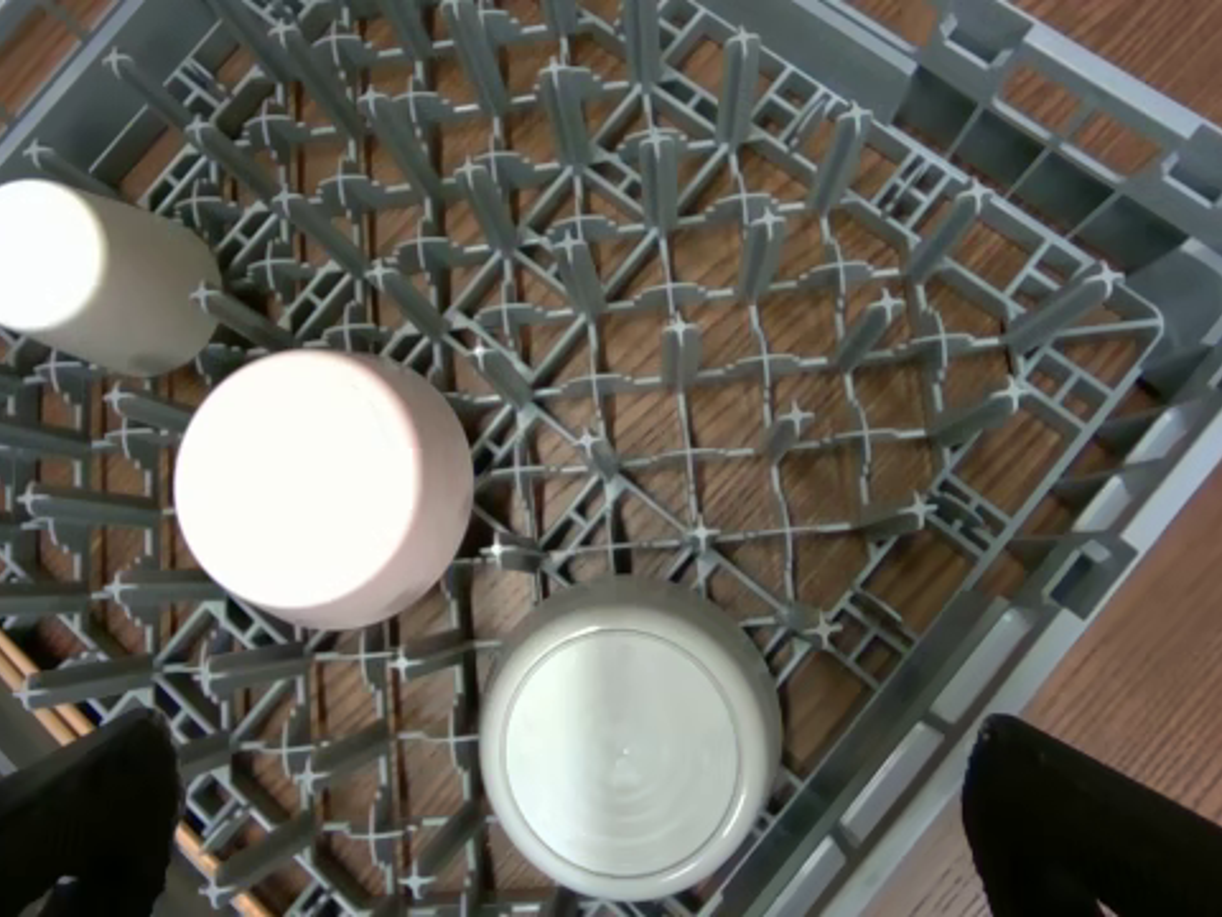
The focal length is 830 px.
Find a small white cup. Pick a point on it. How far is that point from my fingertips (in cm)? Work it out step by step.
Where the fingertips would meet: at (566, 758), depth ~ 9.5 cm
Small white cup: at (85, 268), depth ~ 30.4 cm
Forward = object depth - fingertip depth = 30.4 - 9.5 = 20.9 cm
Right of the fingertips ~ -17.9 cm
Down from the fingertips ~ -10.4 cm
Distance = sqrt(forward**2 + right**2 + down**2) = sqrt(20.9**2 + (-17.9)**2 + (-10.4)**2) = 29.4 cm
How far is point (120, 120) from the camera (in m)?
0.42
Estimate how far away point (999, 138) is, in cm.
34.2
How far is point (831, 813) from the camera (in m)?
0.30
